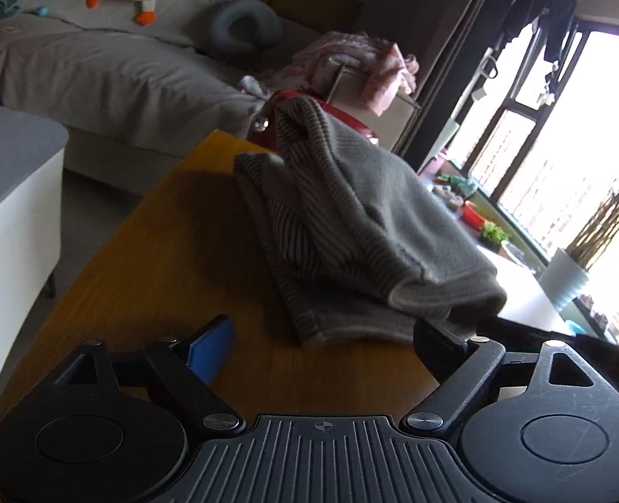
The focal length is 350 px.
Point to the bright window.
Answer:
(575, 155)

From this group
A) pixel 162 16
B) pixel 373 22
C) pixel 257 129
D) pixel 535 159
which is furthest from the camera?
pixel 535 159

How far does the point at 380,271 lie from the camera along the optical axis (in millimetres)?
171

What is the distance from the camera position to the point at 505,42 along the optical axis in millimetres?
2566

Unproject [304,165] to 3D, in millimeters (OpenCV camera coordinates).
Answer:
(-4, -62, 244)

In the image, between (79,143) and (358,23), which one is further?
(358,23)

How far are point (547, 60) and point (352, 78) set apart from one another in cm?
233.3

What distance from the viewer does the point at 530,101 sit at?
8.480 feet

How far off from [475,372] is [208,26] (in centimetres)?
143.1

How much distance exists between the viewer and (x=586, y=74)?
76.05 inches

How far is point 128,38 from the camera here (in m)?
0.971

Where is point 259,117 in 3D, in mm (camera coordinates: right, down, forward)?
(-88, -232, 568)

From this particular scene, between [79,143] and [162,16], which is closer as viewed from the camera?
[79,143]

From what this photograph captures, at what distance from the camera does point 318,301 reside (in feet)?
0.641

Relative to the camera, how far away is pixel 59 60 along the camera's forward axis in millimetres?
689

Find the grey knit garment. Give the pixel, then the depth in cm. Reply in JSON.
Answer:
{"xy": [358, 229], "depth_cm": 18.7}

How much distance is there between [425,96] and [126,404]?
117.5 centimetres

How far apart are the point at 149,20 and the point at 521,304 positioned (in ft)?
5.129

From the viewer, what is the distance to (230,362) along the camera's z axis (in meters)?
0.158
